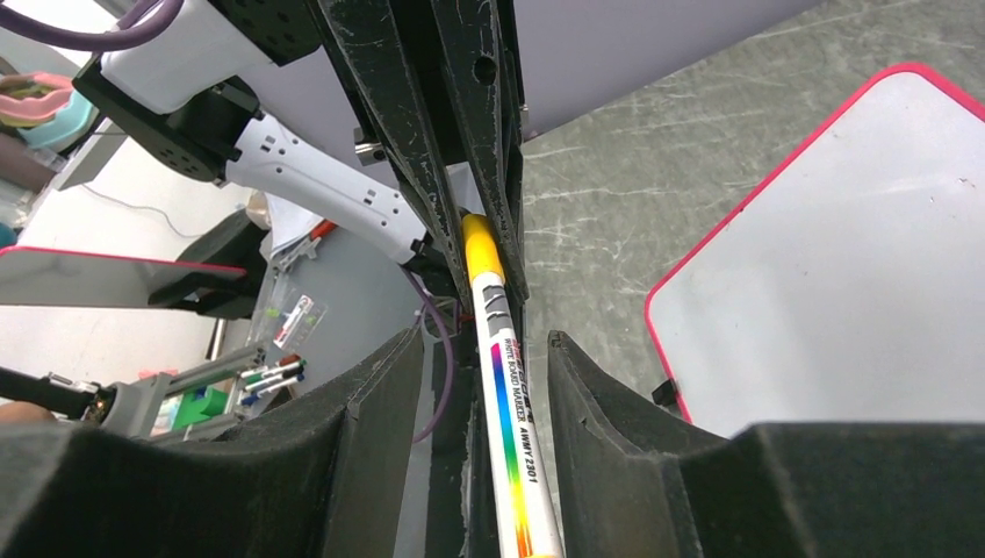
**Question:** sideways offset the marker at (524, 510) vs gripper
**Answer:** 10 mm right to line up with the marker at (524, 510).

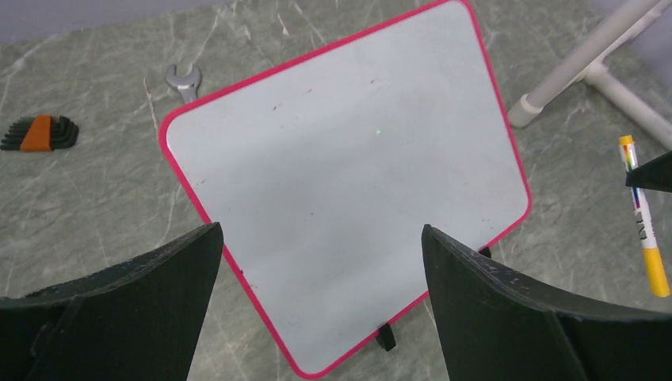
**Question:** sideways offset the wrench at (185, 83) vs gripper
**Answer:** 206 mm left to line up with the wrench at (185, 83).

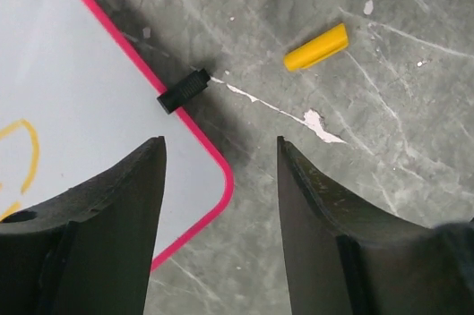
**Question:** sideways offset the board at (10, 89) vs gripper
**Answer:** 128 mm left to line up with the board at (10, 89).

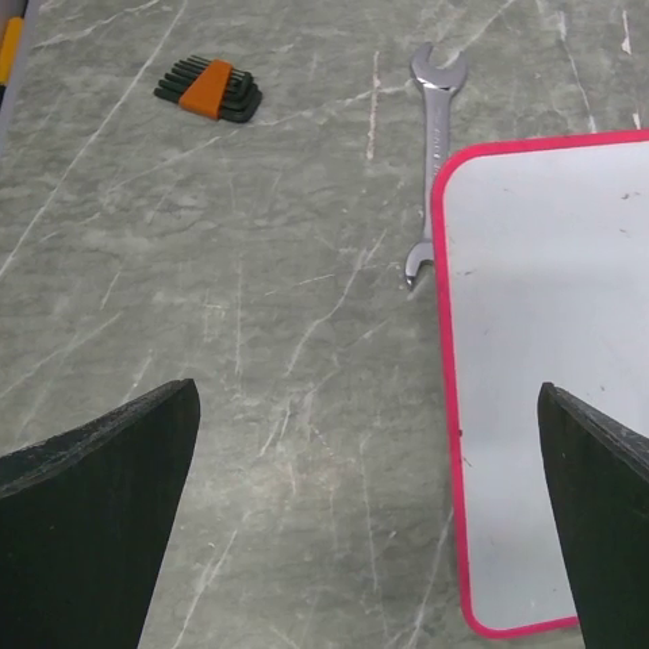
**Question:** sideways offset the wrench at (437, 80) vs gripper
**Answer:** 41 mm right to line up with the wrench at (437, 80).

